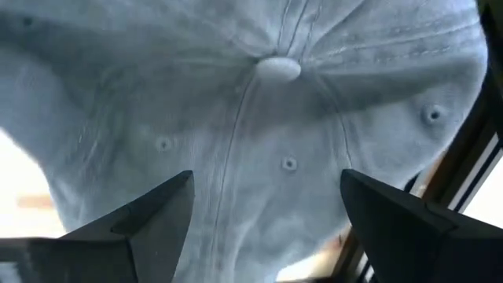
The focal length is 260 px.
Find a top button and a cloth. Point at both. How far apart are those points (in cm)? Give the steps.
Top button: at (278, 69), depth ≈ 11.1 cm
Cloth: at (264, 93), depth ≈ 11.9 cm
Difference across the image ≈ 1.1 cm
Depth difference = 11.9 - 11.1 = 0.8 cm
Distance = √(difference across the image² + depth difference²) = √(1.1² + 0.8²) = 1.4 cm
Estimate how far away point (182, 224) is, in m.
0.09
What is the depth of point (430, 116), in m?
0.11
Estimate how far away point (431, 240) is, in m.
0.06
